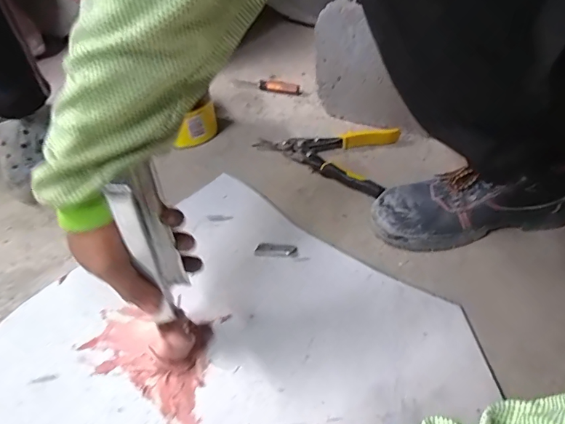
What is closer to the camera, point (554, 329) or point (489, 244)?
point (554, 329)

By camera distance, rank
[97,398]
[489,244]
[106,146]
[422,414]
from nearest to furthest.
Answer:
[106,146], [422,414], [97,398], [489,244]

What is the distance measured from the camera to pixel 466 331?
43.1 centimetres

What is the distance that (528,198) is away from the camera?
1.577ft

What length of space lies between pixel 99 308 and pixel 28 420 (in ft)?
0.410

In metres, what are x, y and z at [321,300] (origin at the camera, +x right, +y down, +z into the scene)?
(0.046, 0.102, 0.483)

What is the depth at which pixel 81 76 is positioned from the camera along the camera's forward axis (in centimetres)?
30.5

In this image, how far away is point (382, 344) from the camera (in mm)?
437

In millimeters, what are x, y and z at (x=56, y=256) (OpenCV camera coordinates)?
(-286, 58, 584)

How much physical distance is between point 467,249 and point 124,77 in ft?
1.426

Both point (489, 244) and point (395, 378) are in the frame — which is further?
point (489, 244)

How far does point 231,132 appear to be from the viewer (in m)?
0.778

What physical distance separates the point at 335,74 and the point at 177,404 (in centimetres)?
56.2

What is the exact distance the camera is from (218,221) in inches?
23.31

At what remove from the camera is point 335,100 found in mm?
769

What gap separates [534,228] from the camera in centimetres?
53.2

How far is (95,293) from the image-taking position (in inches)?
20.39

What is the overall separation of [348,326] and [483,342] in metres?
0.143

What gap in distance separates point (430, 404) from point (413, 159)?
0.406 metres

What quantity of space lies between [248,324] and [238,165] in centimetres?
31.5

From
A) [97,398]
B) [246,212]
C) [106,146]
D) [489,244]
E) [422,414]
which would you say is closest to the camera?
[106,146]

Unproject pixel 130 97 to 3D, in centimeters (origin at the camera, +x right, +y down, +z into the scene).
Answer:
(-10.3, -7.9, 31.5)

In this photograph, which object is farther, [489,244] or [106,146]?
[489,244]
